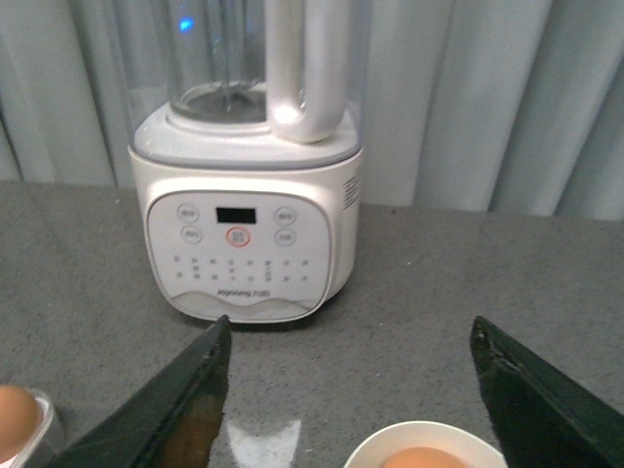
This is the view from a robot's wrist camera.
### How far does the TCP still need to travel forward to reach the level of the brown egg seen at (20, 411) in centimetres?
8.1 cm

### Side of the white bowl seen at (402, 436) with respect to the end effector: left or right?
Right

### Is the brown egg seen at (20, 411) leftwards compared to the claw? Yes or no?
Yes

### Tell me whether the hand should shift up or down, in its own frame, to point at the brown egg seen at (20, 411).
Down

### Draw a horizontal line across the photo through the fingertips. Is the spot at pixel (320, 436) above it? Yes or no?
No

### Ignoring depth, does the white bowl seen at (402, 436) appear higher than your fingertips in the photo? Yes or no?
No

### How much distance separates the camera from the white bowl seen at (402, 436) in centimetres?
23.9 cm

